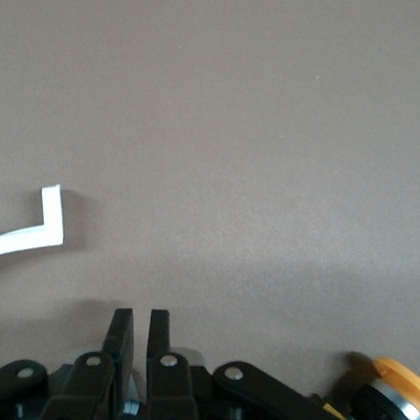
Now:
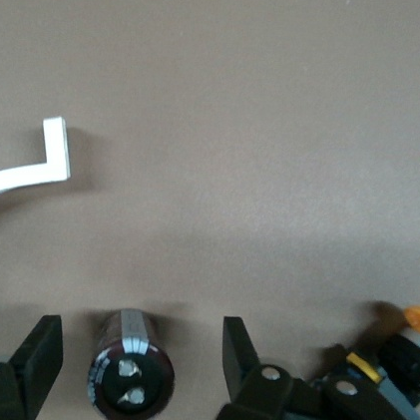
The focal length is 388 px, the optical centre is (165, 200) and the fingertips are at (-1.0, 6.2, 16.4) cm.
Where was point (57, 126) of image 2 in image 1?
[55, 194]
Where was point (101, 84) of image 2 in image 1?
[94, 150]
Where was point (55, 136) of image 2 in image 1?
[53, 205]
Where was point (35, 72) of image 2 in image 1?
[32, 138]
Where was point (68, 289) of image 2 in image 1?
[59, 345]
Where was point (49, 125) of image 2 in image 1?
[47, 193]
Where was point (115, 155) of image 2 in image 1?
[106, 216]
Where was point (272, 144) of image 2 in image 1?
[252, 205]
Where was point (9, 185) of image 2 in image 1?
[5, 249]
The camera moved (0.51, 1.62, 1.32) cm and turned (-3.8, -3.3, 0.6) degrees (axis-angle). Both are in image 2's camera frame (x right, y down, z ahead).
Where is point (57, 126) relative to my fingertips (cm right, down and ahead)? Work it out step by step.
In image 1: (55, 194)
Lens distortion: small
With the camera's turn undone = (55, 194) rotated by (3.8, 3.3, -0.6) degrees = (78, 169)
Shift in y = 169 − 126 = 43 px
Pixels from centre = 169 − 200 = -31 px
Depth = (focal length × move down − pixels from centre × move ahead) / shift = (388 × 1.62 − (-31) × 1.32) / 43 = (628.56 − (-40.92)) / 43 = 669.48 / 43 = 15.6 cm
Right of the camera = (x − centre x) × depth / focal length = (57 − 165) × 15.6 / 388 = -4.3 cm
Down from the camera = (y − centre y) × depth / focal length = (126 − 200) × 15.6 / 388 = -3.0 cm
Offset = (right, down, depth) − fingertips = (-4.3, -3.0, 15.6) − (-1.0, 6.2, 16.4) = (-3.3, -9.2, -0.8) cm
Between the fingers? no
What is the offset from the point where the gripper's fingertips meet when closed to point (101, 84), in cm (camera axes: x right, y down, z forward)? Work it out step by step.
In image 1: (94, 150)
Lens distortion: small
With the camera's turn undone = (94, 150) rotated by (3.8, 3.3, -0.6) degrees = (116, 125)
Shift in y = 125 − 84 = 41 px
Pixels from centre = 125 − 200 = -75 px
Depth = (focal length × move down − pixels from centre × move ahead) / shift = (388 × 1.62 − (-75) × 1.32) / 41 = (628.56 − (-99)) / 41 = 727.56 / 41 = 17.7 cm
Right of the camera = (x − centre x) × depth / focal length = (101 − 165) × 17.7 / 388 = -2.9 cm
Down from the camera = (y − centre y) × depth / focal length = (84 − 200) × 17.7 / 388 = -5.3 cm
Offset = (right, down, depth) − fingertips = (-2.9, -5.3, 17.7) − (-1.0, 6.2, 16.4) = (-1.9, -11.5, 1.3) cm
Between the fingers? no
